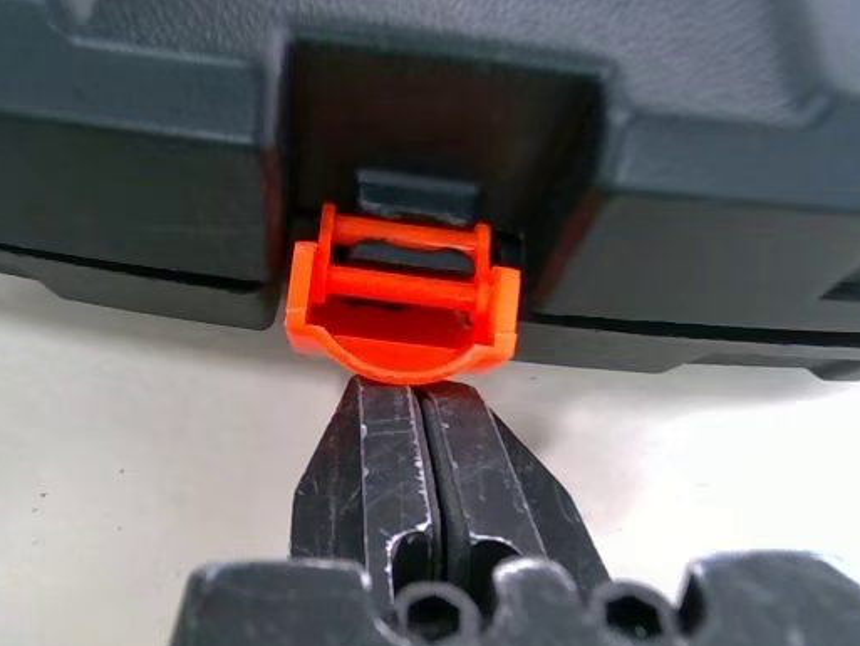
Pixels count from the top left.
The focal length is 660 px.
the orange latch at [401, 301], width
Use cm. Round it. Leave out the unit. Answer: 3
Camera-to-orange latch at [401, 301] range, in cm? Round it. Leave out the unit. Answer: 8
